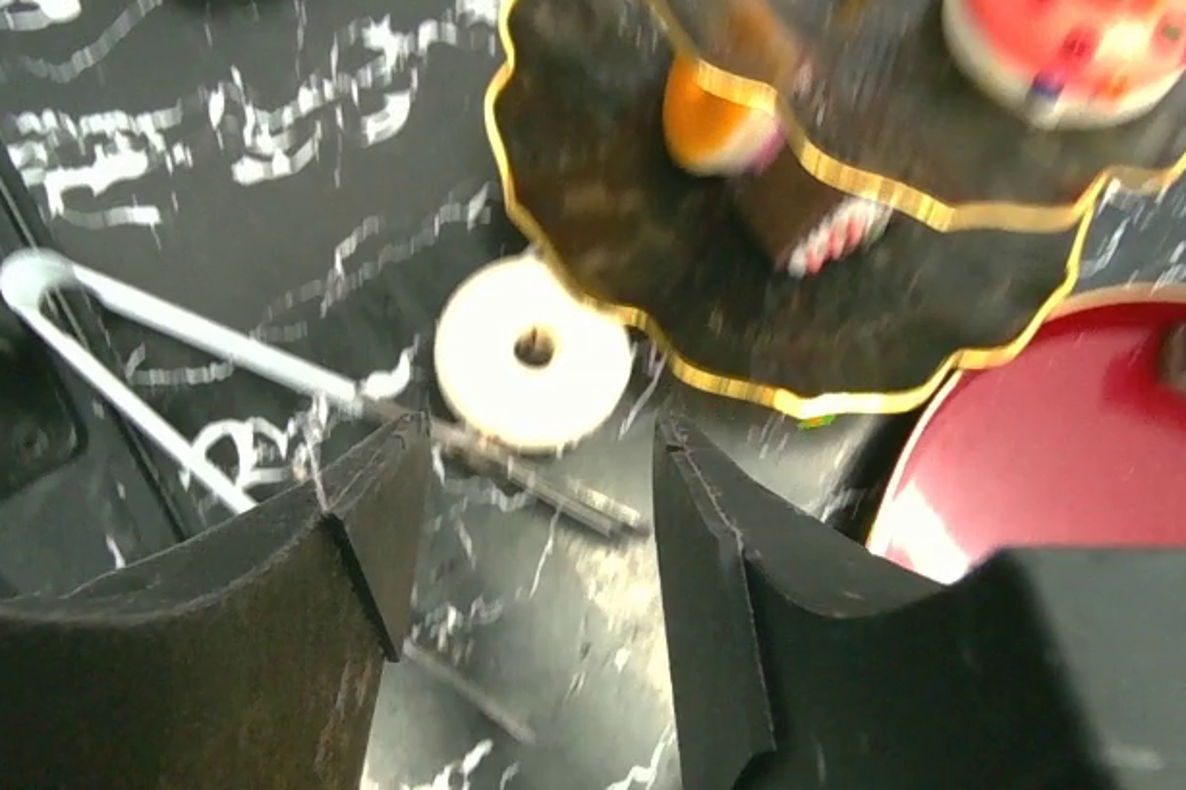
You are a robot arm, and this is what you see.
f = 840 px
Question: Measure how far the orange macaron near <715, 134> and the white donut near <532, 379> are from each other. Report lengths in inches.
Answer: The distance is about 4.7 inches.

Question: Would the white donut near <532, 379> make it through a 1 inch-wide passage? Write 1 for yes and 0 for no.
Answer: 0

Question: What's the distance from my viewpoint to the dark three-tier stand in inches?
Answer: Estimated at 13.2 inches.

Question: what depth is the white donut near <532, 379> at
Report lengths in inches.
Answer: Around 11.6 inches.

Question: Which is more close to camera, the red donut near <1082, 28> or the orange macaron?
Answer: the red donut

